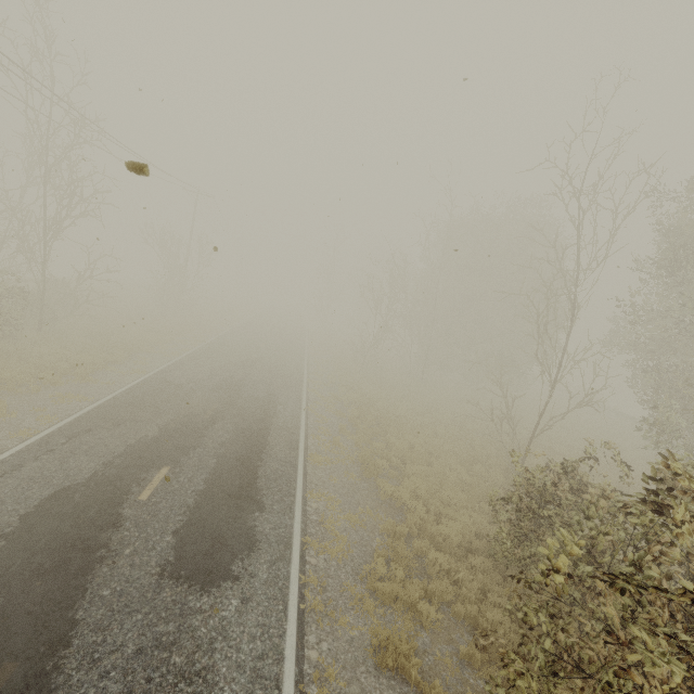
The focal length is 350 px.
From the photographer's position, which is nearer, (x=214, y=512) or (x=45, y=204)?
(x=214, y=512)

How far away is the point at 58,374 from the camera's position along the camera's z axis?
13953 mm

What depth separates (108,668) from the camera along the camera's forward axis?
15.4 feet

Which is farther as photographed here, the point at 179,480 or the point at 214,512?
the point at 179,480

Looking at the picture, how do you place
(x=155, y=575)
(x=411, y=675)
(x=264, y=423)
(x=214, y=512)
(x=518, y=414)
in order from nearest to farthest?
(x=411, y=675) → (x=155, y=575) → (x=214, y=512) → (x=264, y=423) → (x=518, y=414)

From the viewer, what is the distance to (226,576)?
258 inches

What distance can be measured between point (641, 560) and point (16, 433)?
1360 cm

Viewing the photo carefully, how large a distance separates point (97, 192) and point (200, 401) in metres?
11.4

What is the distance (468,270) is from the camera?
28.4m

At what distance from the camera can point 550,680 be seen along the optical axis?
4.77 metres

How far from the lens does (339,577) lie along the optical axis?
748 cm

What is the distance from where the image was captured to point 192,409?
13.2 metres

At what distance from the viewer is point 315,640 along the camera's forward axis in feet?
19.6

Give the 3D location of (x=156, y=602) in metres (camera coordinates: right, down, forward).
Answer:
(-3.14, 4.21, 5.73)

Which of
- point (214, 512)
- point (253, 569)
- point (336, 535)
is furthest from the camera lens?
point (336, 535)

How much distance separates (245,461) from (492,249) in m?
24.6

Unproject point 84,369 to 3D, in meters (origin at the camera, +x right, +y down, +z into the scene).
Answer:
(-10.70, 0.90, 14.12)

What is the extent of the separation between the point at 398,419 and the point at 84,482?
13333 millimetres

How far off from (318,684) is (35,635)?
411 cm

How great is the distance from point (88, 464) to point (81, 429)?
2.08 meters

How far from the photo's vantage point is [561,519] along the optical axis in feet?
23.4

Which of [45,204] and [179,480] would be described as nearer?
[179,480]

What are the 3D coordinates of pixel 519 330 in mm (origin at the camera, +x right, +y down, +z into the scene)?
(13972, -1358, 28031)
